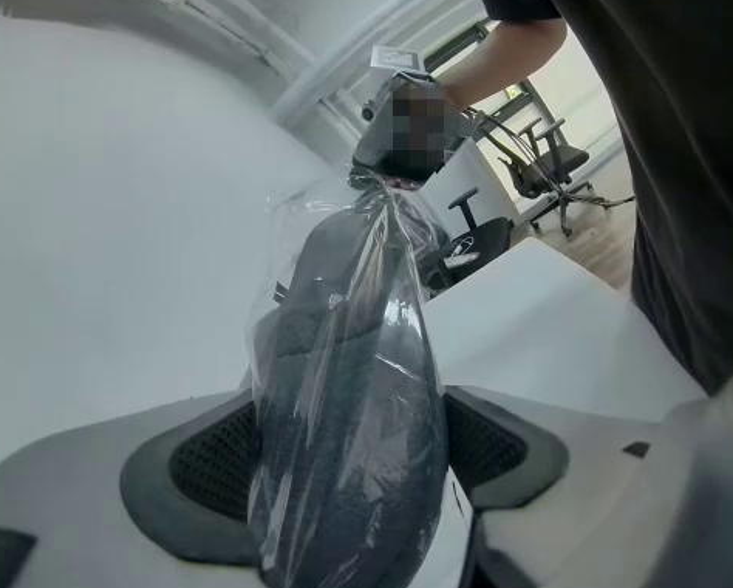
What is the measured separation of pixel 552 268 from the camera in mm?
400

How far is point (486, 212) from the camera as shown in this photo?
183.9 centimetres

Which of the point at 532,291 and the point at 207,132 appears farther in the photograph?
the point at 207,132

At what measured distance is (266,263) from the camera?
1.984 feet

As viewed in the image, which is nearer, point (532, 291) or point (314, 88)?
point (532, 291)

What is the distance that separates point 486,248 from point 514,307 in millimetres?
981

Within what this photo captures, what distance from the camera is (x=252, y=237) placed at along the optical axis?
2.001ft

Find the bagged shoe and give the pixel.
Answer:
(353, 407)

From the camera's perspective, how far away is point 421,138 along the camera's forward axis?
211 mm

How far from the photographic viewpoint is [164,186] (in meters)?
0.412

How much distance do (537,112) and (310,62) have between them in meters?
2.205

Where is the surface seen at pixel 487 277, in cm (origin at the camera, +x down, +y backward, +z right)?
(-3.7, -54.2, 29.9)

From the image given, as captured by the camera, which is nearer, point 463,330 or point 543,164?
point 463,330

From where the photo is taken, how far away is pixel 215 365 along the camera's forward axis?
35.4 centimetres

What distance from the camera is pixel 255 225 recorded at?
0.649m

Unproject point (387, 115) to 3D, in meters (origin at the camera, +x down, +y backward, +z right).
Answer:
(-0.174, -0.191, 0.023)

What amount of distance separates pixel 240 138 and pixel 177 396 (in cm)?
110.9

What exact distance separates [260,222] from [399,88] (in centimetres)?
62.0
